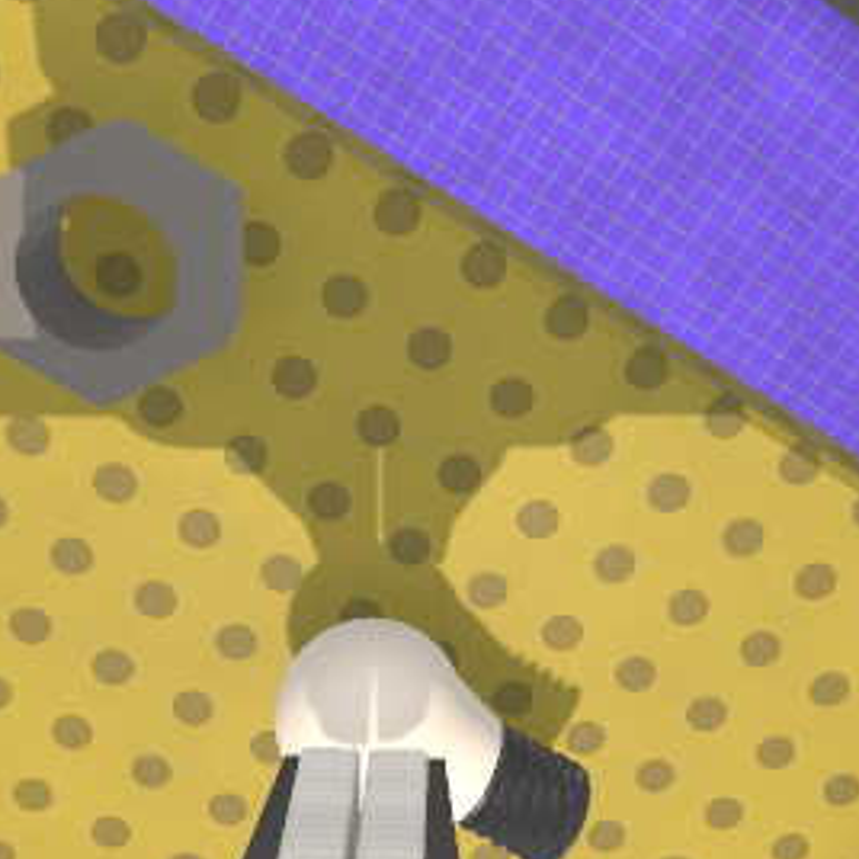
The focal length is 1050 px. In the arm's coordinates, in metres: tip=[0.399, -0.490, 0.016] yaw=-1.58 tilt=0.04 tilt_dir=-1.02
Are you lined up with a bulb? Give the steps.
Bulb: at (431, 709)
Where the gripper would land: (373, 720)
Error right in the image ≈ 0.008 m
Error up in the image ≈ 0.000 m
Image right, in the arm's axes = (cos(yaw), sin(yaw)) = (cos(-1.58), sin(-1.58)) = (-0.009, -1.000)
Image up, in the arm's axes = (-sin(yaw), cos(yaw)) = (1.000, -0.009)
Move = error right * image right + error up * image up = 0.008 * (-0.009, -1.000) + 0.000 * (1.000, -0.009) = (0.000, -0.008) m
Goal = tip + move = (0.399, -0.490) + (0.000, -0.008) = (0.399, -0.498) m
Distance to move = sqrt(0.000^2 + (-0.008)^2) = 0.008 m
Lined up (within 0.02 m)? 0.008 < 0.02, so yes
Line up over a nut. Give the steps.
Nut: at (43, 290)
Where the gripper would land: (373, 720)
Error right in the image ≈ -0.046 m
Error up in the image ≈ 0.057 m
Image right, in the arm's axes = (cos(yaw), sin(yaw)) = (cos(-1.58), sin(-1.58)) = (-0.009, -1.000)
Image up, in the arm's axes = (-sin(yaw), cos(yaw)) = (1.000, -0.009)
Move = error right * image right + error up * image up = -0.046 * (-0.009, -1.000) + 0.057 * (1.000, -0.009) = (0.057, 0.045) m
Goal = tip + move = (0.399, -0.490) + (0.057, 0.045) = (0.456, -0.445) m
Distance to move = sqrt(0.057^2 + 0.045^2) = 0.073 m
Lined up before the move (within 0.02 m)? 0.073 >= 0.02, so no
